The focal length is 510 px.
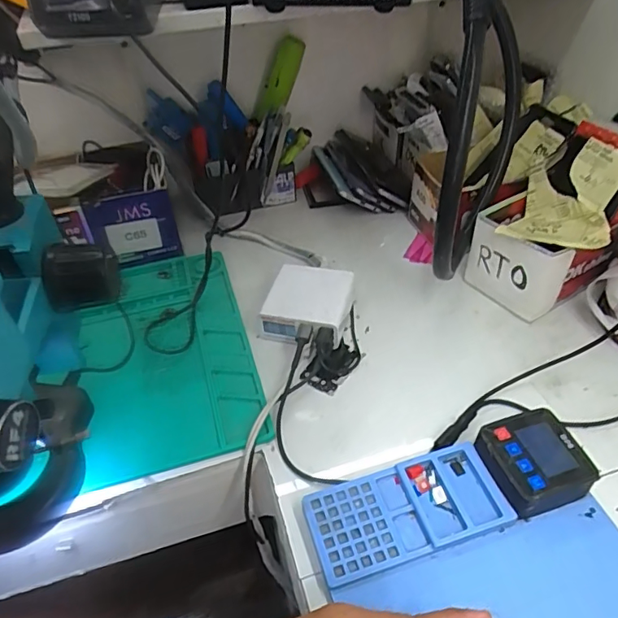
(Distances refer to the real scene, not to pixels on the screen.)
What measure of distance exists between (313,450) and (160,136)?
47.7 centimetres

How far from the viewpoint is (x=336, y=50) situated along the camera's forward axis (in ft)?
2.196

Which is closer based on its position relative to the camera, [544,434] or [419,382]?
[544,434]

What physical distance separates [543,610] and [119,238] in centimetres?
55.3

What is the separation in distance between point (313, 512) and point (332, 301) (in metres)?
0.216

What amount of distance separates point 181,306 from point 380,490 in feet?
1.024

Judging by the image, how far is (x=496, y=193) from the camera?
0.576 metres

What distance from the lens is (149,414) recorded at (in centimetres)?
48.0

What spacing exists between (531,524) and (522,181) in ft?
1.231

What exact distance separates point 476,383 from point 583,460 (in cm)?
11.4

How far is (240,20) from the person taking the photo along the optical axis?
49.7 centimetres

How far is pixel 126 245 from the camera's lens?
2.038ft

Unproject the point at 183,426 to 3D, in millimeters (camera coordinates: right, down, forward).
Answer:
(-116, 108, 469)

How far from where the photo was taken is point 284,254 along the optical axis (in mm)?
647

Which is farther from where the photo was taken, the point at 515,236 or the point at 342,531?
the point at 515,236

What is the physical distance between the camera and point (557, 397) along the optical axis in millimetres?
480

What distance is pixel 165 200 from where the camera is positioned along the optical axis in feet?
1.965

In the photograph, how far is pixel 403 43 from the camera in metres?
0.711

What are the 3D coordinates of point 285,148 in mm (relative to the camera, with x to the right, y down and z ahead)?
(-32, -217, 687)

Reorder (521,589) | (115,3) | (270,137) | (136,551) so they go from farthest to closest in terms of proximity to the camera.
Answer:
(270,137)
(136,551)
(115,3)
(521,589)

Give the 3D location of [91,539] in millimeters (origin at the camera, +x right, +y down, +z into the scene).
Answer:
(-195, 206, 456)

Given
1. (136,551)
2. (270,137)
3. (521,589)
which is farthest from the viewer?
(270,137)

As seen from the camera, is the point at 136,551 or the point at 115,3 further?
the point at 136,551
